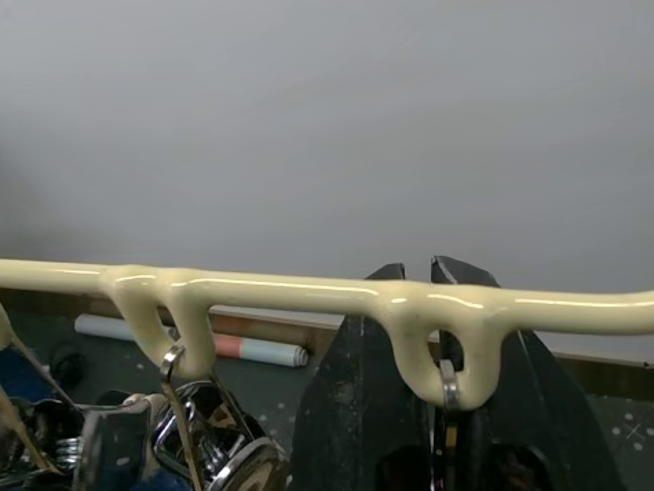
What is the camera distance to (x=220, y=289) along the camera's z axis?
0.073 meters

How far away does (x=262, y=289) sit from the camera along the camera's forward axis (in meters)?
0.072

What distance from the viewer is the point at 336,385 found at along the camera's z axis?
69mm

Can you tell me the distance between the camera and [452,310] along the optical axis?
64mm

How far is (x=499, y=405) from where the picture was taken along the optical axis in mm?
64

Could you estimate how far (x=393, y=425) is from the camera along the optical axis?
6.2 cm

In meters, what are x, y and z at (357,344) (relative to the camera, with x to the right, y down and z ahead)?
(0.004, 0.013, 0.074)

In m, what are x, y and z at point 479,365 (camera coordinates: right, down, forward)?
(0.018, 0.014, 0.064)

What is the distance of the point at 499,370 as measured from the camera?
0.214 ft

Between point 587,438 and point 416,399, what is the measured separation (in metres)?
0.020

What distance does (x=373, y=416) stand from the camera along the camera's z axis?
0.209ft

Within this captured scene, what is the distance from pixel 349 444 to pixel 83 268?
0.154 feet

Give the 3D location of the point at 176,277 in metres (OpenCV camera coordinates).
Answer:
(-0.020, 0.004, 0.075)

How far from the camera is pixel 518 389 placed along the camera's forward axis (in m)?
0.066

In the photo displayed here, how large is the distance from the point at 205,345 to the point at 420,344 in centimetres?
3.2

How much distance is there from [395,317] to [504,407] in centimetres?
1.7
